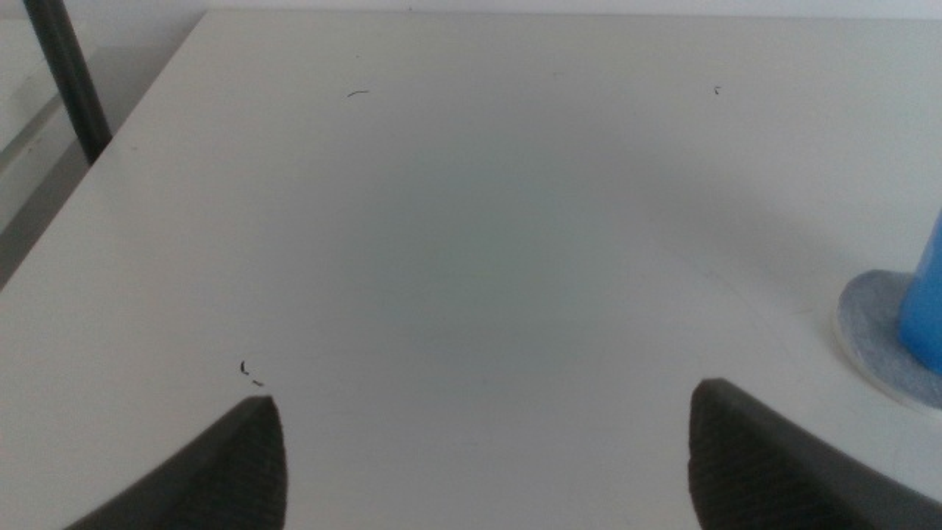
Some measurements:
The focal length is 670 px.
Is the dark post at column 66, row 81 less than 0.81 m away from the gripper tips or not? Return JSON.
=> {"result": true}
